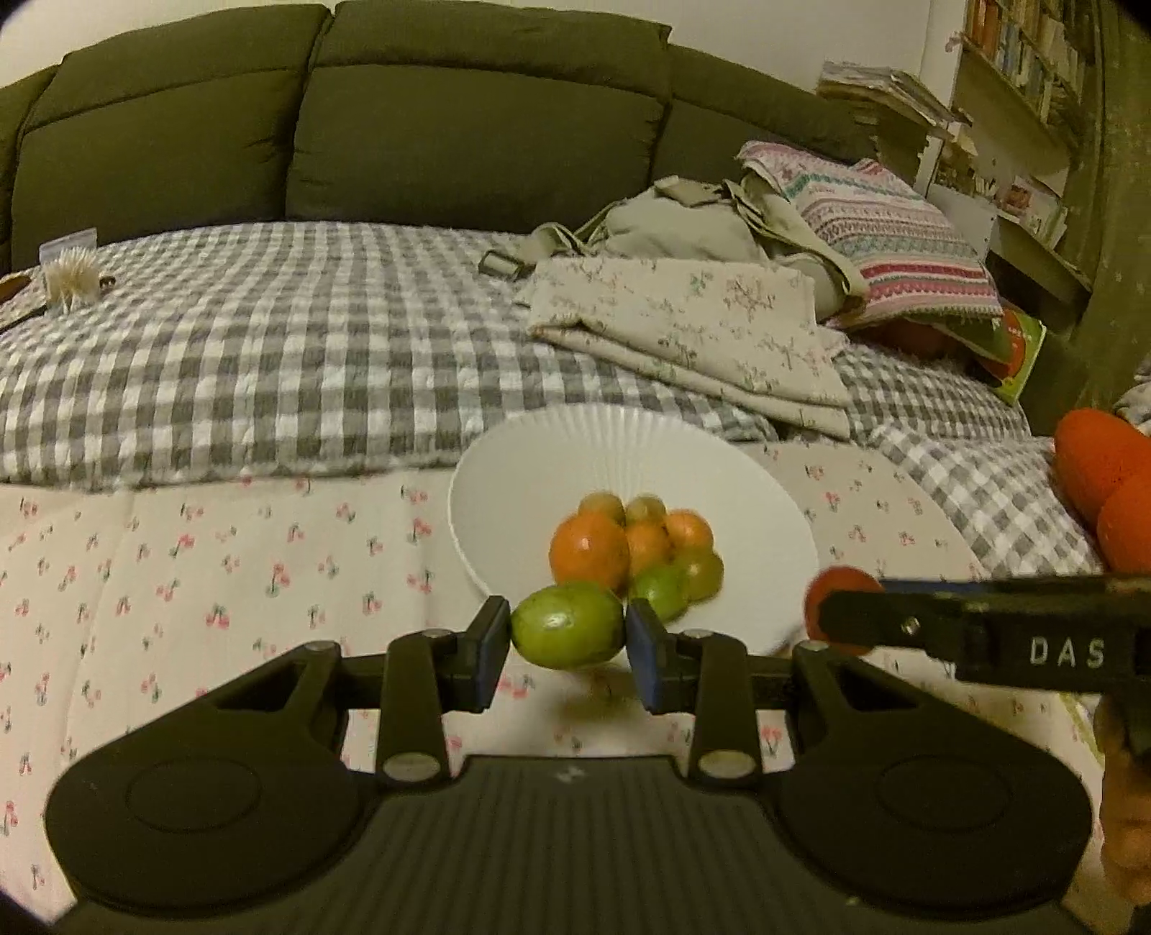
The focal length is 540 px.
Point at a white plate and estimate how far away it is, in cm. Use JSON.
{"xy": [547, 461], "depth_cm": 33.7}
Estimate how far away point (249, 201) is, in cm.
61.1
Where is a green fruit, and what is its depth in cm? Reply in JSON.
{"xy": [567, 624], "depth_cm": 14.1}
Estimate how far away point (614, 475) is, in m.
0.352
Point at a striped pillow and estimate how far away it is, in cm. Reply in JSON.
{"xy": [885, 231], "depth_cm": 54.0}
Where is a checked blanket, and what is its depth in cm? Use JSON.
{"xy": [252, 346], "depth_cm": 31.8}
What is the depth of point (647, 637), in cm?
11.9
